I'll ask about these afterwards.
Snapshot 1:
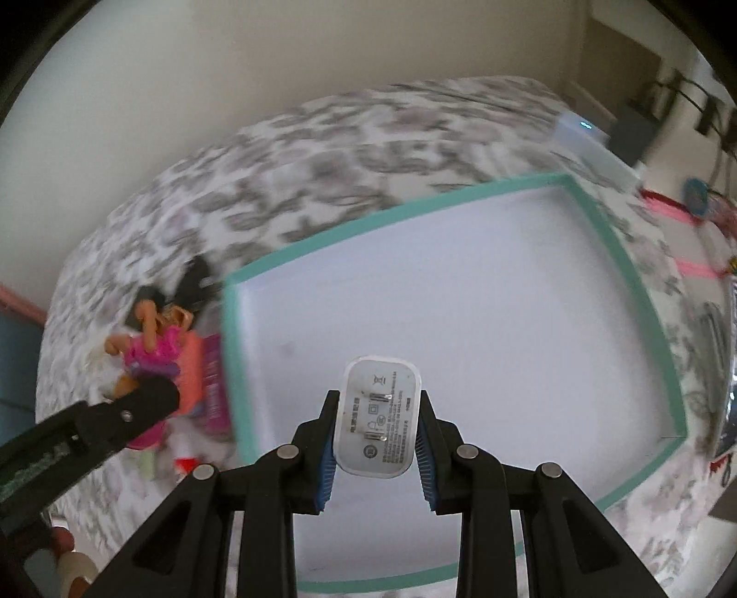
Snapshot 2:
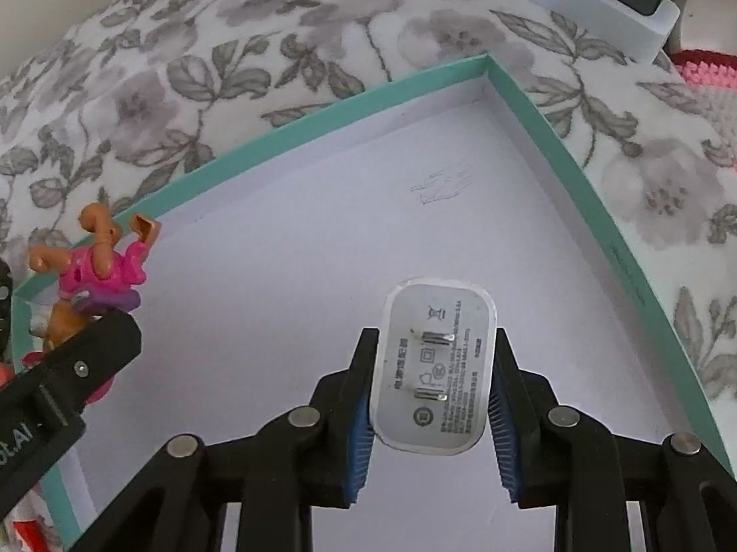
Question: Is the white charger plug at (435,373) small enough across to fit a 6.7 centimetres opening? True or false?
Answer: true

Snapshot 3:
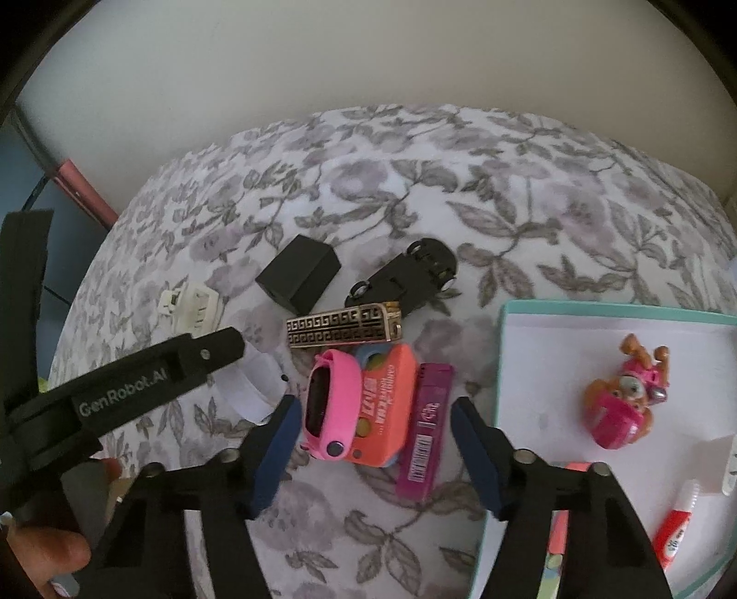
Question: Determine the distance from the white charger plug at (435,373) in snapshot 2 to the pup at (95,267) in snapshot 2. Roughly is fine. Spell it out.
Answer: twelve centimetres

